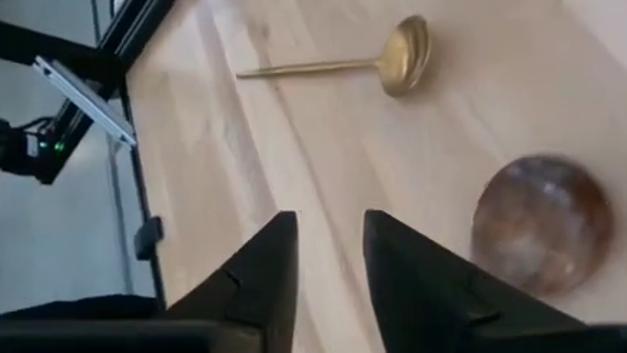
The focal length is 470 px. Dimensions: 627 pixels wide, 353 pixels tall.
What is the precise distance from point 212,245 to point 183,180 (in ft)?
0.27

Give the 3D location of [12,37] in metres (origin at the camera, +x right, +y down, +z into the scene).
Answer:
(-0.338, -0.155, 0.486)

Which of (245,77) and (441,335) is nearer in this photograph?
(441,335)

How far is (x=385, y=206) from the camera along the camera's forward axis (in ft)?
0.98

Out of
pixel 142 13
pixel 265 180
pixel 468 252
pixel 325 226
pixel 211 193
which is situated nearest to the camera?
pixel 468 252

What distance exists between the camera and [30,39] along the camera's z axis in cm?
49.9

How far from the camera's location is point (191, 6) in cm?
48.8

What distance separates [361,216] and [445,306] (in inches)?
9.68

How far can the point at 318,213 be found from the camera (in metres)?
0.34

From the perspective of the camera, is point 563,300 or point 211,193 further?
point 211,193

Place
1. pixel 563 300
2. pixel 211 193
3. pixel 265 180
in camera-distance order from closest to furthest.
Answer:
pixel 563 300, pixel 265 180, pixel 211 193

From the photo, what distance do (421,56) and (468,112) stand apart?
0.04 m

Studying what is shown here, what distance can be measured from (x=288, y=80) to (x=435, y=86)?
132 millimetres

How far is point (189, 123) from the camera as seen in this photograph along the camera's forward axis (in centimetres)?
46.6

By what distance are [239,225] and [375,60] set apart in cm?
18.1

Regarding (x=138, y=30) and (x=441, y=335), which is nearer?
(x=441, y=335)

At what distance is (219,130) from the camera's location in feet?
1.41

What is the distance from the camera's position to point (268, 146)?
38.2 centimetres

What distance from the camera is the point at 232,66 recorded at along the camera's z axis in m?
0.42

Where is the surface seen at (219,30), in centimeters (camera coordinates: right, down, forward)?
(-9.3, -14.5, 44.5)

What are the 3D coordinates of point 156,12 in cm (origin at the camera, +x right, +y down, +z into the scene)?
(-18.2, -19.1, 51.6)

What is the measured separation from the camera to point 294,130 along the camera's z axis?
0.36 metres

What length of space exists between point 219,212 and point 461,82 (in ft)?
0.79
